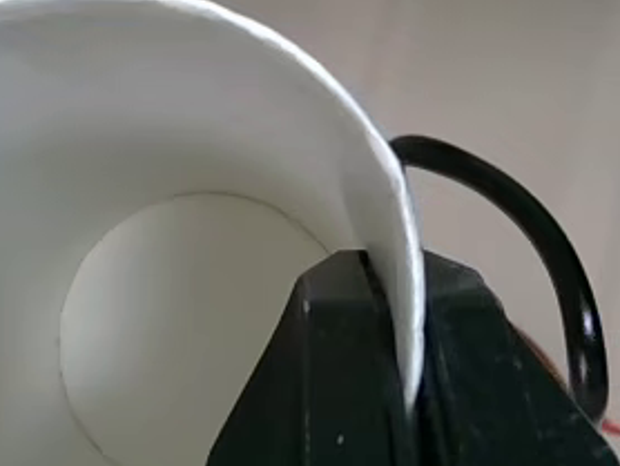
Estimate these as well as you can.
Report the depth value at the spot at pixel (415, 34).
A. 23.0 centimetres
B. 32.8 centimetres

B. 32.8 centimetres

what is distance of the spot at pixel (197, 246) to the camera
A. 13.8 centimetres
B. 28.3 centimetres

A. 13.8 centimetres

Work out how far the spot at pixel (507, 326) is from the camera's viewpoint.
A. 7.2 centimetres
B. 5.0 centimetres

A. 7.2 centimetres

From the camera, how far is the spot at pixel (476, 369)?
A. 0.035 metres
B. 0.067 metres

B. 0.067 metres

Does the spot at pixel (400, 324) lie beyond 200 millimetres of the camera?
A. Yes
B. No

B. No

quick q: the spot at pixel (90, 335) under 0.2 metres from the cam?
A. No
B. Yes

B. Yes

